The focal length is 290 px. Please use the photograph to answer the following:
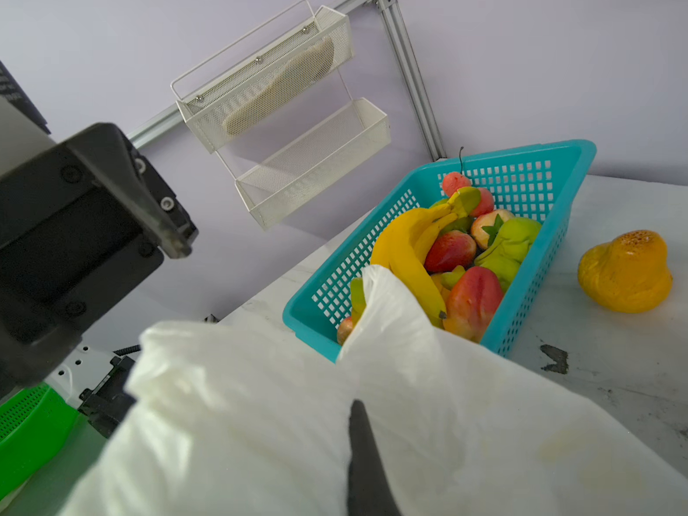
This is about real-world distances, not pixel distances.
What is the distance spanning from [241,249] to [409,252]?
0.494 meters

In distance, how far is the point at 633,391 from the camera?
0.245 m

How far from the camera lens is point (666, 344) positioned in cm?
25.6

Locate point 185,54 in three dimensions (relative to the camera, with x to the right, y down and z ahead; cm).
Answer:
(-30.8, -37.0, 55.7)

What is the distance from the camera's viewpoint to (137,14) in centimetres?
51.4

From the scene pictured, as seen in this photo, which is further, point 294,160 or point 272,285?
point 272,285

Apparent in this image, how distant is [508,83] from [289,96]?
387mm

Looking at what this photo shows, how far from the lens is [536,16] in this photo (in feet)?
1.345

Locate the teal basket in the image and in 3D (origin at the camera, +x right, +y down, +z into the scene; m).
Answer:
[503, 157], at (0.222, -0.131, 0.408)

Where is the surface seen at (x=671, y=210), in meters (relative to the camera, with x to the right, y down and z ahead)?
(0.378, -0.052, 0.343)

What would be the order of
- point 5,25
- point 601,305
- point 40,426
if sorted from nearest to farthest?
point 601,305, point 5,25, point 40,426

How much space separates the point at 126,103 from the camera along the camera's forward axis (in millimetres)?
552

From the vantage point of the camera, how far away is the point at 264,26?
1.911ft

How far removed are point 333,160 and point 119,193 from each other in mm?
499

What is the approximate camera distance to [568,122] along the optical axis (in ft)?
1.500

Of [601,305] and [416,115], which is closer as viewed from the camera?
[601,305]

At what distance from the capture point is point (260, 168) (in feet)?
2.148

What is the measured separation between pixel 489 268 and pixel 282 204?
39.3cm

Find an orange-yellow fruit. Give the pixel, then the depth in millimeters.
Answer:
(626, 271), 259 millimeters
